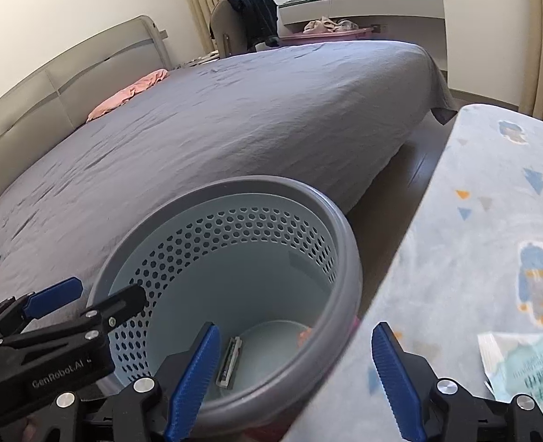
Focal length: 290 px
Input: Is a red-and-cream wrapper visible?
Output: no
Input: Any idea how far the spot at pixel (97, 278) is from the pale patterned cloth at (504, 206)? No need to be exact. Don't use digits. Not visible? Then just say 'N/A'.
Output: forty-two centimetres
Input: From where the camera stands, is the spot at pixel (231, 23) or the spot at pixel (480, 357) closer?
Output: the spot at pixel (480, 357)
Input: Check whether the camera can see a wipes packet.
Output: yes
